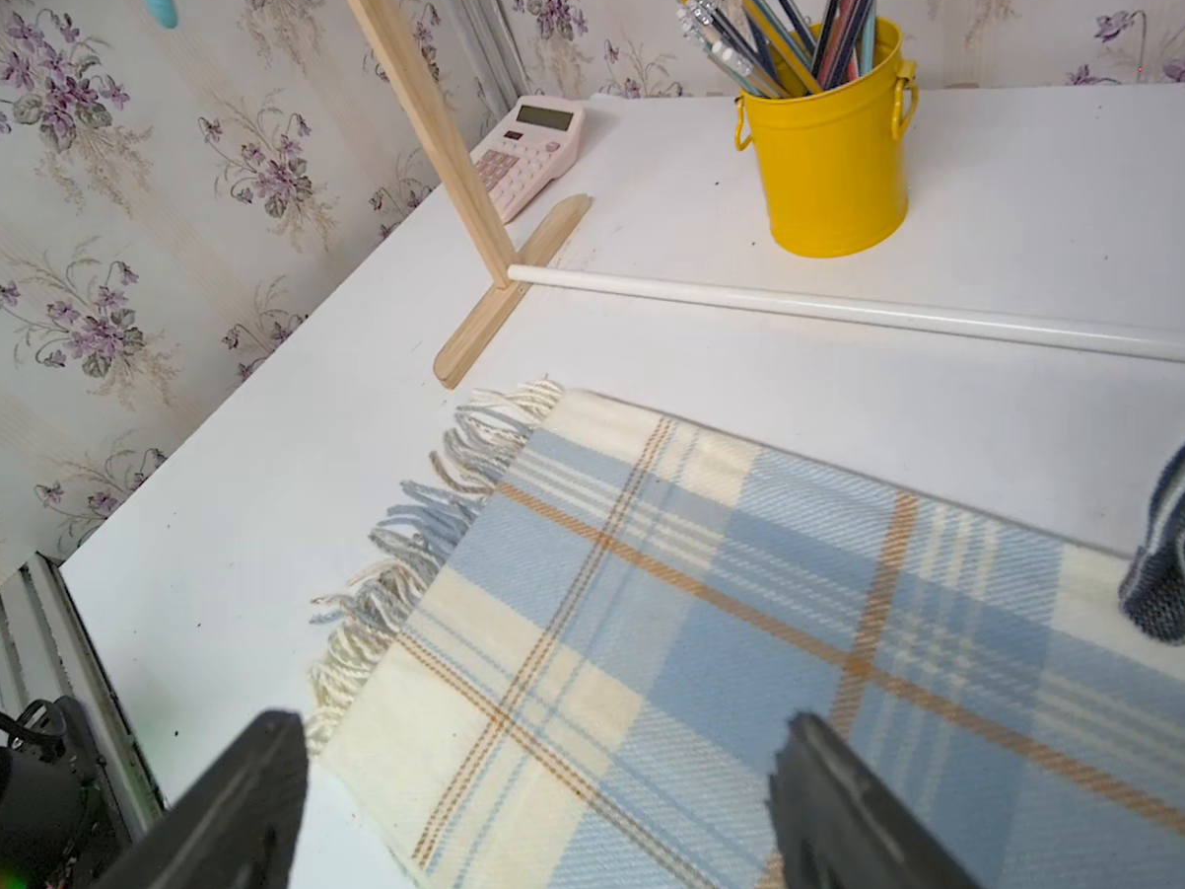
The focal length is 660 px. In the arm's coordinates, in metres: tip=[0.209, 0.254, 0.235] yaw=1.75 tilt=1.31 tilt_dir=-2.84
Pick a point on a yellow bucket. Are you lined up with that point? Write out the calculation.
Yellow bucket: at (829, 152)
Where the gripper would land, going straight down: below the picture
Error right in the picture ~ 0.133 m
Error up in the picture ~ 0.353 m
Picture right, in the arm's axes = (cos(yaw), sin(yaw)) = (cos(1.75), sin(1.75)) = (-0.178, 0.984)
Picture up, in the arm's axes = (-sin(yaw), cos(yaw)) = (-0.984, -0.178)
Move = error right * picture right + error up * picture up = 0.133 * (-0.178, 0.984) + 0.353 * (-0.984, -0.178) = (-0.371, 0.068) m
New position = tip + move = (0.209, 0.254) + (-0.371, 0.068) = (-0.162, 0.322) m
Distance to move = sqrt((-0.371)**2 + 0.068**2) = 0.377 m
Lined up (within 0.02 m)? 0.377 >= 0.02, so no
